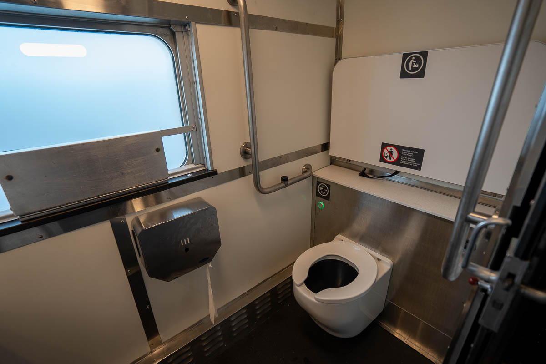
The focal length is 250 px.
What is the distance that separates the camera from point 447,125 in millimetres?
1164

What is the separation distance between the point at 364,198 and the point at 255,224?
665 mm

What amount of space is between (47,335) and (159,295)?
410 mm

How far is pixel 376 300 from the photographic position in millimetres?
1438

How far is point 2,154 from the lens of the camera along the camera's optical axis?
2.48ft

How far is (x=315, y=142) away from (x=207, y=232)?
934mm

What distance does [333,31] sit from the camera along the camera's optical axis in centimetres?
155

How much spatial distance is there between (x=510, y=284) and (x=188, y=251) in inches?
41.7

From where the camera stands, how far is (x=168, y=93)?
3.67 feet

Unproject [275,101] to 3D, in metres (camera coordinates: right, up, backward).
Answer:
(0.01, 0.44, -1.37)

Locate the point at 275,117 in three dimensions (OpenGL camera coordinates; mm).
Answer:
(14, 362, -1402)

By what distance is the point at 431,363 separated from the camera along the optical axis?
4.48ft

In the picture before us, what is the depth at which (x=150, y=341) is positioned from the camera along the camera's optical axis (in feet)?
4.13

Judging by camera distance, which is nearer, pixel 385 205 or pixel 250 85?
pixel 250 85

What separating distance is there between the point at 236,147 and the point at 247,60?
16.2 inches

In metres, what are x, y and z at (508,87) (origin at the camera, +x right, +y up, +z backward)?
(0.47, 0.19, -0.51)

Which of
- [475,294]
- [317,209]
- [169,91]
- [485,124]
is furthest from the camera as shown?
[317,209]

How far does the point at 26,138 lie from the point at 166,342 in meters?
1.13

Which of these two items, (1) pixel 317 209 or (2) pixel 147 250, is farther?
(1) pixel 317 209

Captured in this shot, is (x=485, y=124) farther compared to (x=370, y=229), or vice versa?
(x=370, y=229)

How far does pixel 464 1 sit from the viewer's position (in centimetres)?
109

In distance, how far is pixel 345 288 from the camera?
1258 millimetres

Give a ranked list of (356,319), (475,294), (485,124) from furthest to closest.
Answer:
(356,319) > (475,294) > (485,124)
